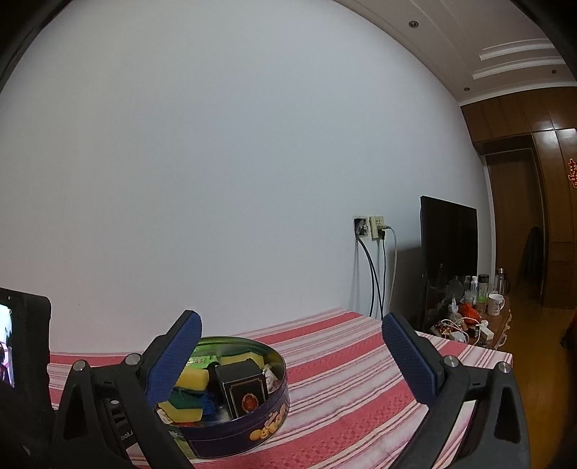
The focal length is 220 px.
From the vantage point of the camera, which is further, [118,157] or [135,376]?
[118,157]

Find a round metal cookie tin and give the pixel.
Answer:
(252, 429)

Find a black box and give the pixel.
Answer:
(245, 388)

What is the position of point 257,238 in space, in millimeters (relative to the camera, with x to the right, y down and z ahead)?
(-88, -21, 600)

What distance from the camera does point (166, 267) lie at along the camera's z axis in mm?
458

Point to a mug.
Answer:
[496, 305]

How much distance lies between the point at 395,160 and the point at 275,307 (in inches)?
34.03

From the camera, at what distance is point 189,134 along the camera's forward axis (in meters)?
0.492

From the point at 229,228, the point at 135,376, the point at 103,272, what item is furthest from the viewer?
the point at 229,228

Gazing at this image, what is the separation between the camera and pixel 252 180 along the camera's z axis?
23.19 inches

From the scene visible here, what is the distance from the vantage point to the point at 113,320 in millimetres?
377

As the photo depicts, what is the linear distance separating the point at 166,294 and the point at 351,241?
2.063 ft

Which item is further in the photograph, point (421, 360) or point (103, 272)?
point (103, 272)

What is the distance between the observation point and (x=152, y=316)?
0.434m

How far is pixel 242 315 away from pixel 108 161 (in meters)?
0.540

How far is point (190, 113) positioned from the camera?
488 mm

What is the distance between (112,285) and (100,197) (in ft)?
0.673

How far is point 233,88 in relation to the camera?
1.786 feet

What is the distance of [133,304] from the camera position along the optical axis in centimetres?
41.0

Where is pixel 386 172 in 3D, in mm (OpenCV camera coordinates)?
(428, -327, 903)

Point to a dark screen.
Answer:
[449, 253]
